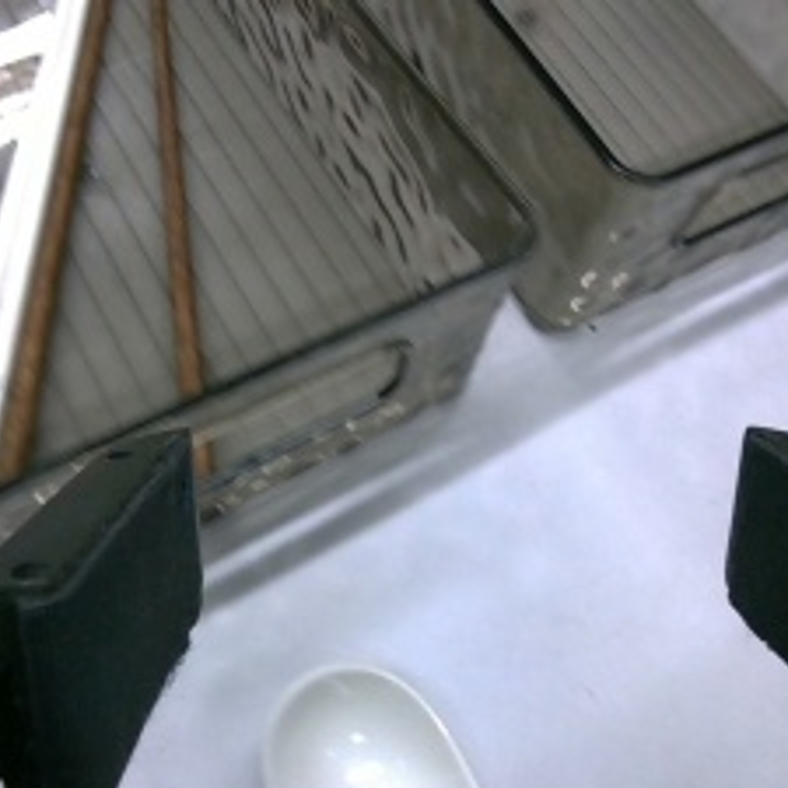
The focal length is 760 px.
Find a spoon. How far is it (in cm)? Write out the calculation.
Location: (365, 775)
Endpoints: (267, 754), (460, 754)
Apparent size = 460 - 267 = 193 px
Actual size: about 4.9 cm
Distance from the camera = focal length * actual size / apparent size = 760 * 4.9 / 193 = 19.3 cm
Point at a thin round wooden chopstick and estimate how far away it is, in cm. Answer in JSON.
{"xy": [166, 96], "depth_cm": 26.7}
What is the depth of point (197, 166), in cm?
26.0
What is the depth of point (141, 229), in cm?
24.8
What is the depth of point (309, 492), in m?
0.22
